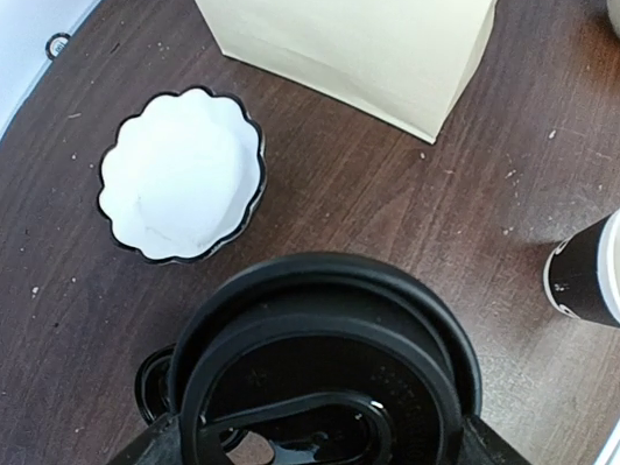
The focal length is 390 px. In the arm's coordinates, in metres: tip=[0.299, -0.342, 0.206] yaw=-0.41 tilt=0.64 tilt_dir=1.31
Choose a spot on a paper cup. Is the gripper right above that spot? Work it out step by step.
Paper cup: at (612, 276)
Spot straight below the gripper: (320, 440)
Gap right in the picture: about 0.147 m
Gap up in the picture: about 0.048 m
Picture right, in the arm's axes = (cos(yaw), sin(yaw)) = (cos(-0.41), sin(-0.41)) = (0.917, -0.399)
Picture up, in the arm's axes = (-sin(yaw), cos(yaw)) = (0.399, 0.917)
Move = gap right * picture right + gap up * picture up = 0.147 * (0.917, -0.399) + 0.048 * (0.399, 0.917) = (0.154, -0.015) m
New position = tip + move = (0.299, -0.342) + (0.154, -0.015) = (0.453, -0.357) m
Length of the move = sqrt(0.154^2 + (-0.015)^2) = 0.155 m
Lined up (within 0.02 m)? 0.155 >= 0.02, so no
